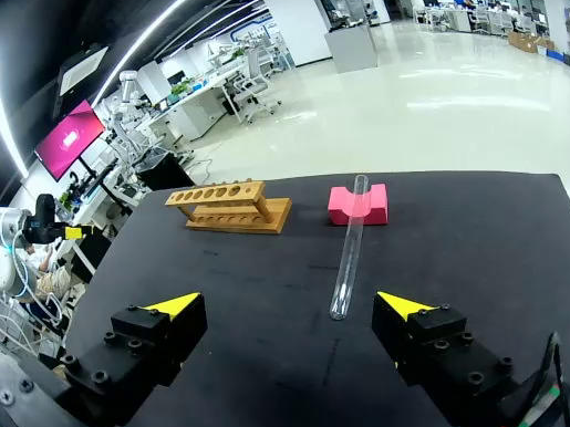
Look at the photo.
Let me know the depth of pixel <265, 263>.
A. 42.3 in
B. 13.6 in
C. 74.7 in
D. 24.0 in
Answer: B
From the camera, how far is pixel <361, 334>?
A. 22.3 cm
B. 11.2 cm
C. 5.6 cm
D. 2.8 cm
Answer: A
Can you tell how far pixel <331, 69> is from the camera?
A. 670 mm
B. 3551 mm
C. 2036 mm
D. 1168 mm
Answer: B
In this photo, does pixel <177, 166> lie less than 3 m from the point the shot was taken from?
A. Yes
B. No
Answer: A
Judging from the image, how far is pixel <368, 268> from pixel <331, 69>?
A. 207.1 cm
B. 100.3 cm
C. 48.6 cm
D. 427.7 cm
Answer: D
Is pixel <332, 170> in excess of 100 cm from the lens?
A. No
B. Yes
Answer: B
